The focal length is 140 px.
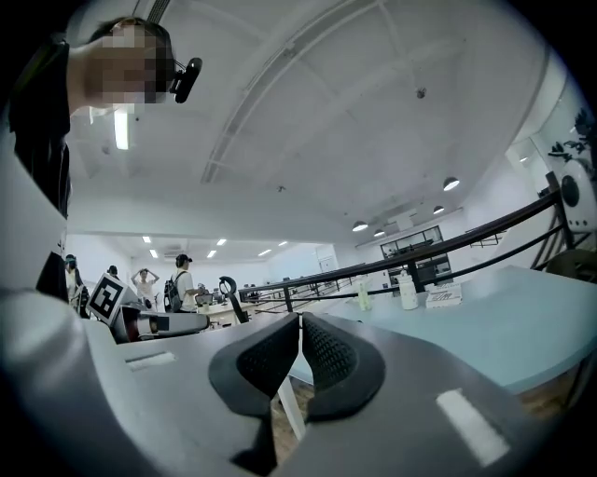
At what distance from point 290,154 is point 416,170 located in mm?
3931

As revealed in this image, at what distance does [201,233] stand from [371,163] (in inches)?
180.01

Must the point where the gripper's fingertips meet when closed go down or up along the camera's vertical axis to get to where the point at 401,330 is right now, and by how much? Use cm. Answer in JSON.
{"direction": "down", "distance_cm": 29.1}

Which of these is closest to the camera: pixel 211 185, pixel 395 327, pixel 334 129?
pixel 395 327

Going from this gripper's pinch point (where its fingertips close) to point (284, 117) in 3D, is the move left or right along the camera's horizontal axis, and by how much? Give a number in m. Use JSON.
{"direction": "left", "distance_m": 0.224}

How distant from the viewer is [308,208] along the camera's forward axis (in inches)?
192.18

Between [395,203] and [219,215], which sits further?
[395,203]

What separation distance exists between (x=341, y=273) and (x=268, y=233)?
286.4cm

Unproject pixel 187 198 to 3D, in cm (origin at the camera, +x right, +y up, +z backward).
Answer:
(-239.8, 93.2, -256.5)

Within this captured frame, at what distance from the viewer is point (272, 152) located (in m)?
2.74

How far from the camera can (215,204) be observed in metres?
2.96

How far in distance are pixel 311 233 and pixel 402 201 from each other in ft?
13.24

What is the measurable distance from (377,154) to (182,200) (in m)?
4.74

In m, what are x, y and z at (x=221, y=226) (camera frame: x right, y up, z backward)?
(-1.752, 0.337, -3.009)

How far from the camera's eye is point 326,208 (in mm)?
5110

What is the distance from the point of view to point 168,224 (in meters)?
2.24

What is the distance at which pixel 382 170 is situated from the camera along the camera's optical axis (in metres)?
3.56

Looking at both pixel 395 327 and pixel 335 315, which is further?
pixel 335 315

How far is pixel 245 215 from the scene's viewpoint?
11.248 ft

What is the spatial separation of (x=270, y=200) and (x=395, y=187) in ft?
13.98

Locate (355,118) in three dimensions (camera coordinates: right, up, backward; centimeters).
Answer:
(114.5, 243.5, -216.2)

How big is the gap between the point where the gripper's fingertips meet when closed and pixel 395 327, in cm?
62.0

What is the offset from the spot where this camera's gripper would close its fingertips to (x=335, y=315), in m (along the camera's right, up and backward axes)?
(0.254, -0.437, -0.752)

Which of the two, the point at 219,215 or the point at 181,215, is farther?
the point at 219,215

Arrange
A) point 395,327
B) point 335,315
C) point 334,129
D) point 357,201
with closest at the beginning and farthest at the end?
1. point 395,327
2. point 335,315
3. point 334,129
4. point 357,201

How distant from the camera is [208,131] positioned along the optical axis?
5.885 ft

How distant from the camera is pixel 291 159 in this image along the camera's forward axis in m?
3.04
